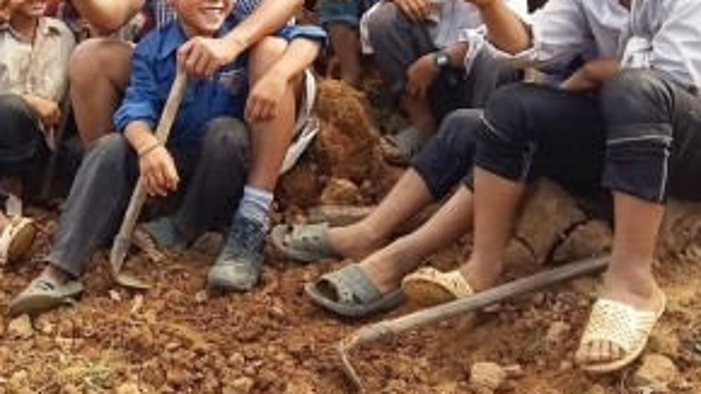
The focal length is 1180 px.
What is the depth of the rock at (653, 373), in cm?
275.6
